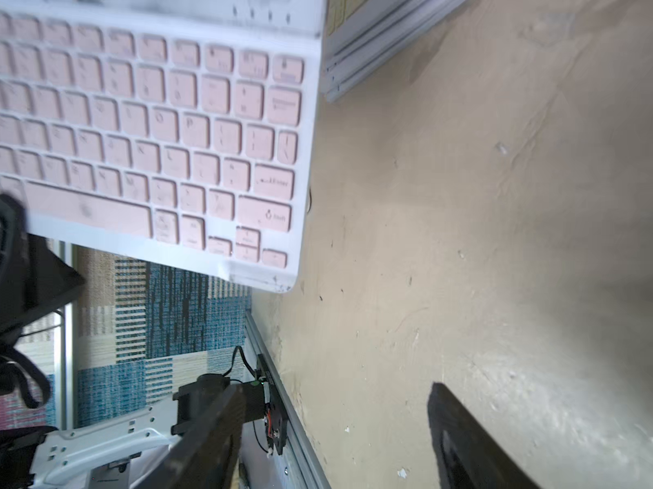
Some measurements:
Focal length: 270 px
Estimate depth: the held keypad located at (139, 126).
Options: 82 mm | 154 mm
154 mm
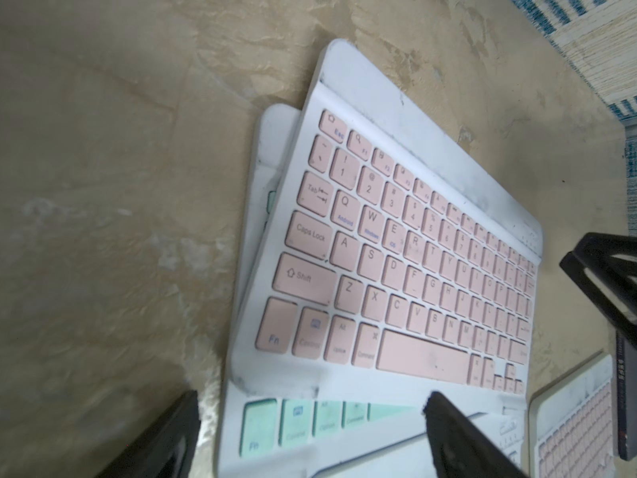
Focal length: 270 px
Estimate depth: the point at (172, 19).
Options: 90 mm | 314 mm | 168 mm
90 mm
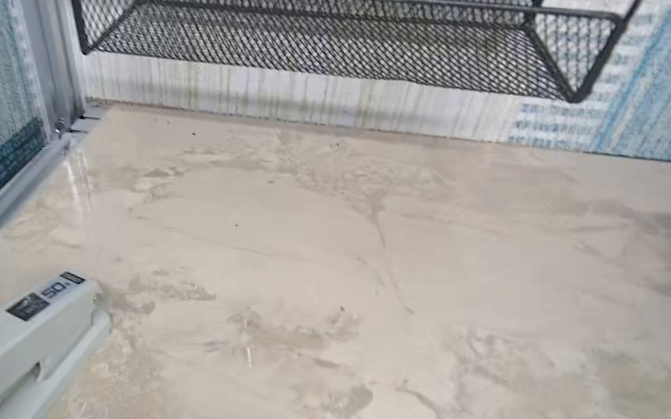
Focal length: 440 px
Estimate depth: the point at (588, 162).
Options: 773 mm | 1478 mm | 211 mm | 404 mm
404 mm
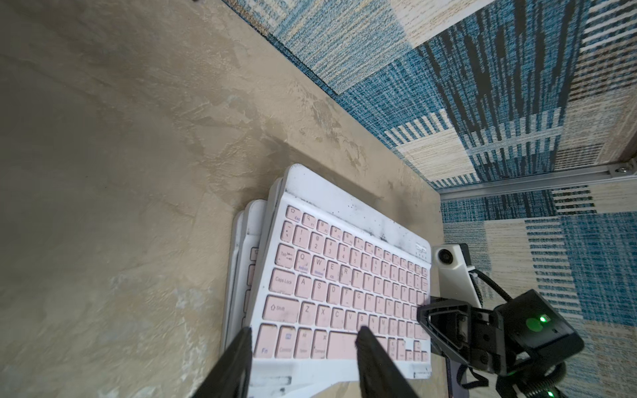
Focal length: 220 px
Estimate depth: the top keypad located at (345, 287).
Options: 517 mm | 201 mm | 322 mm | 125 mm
201 mm
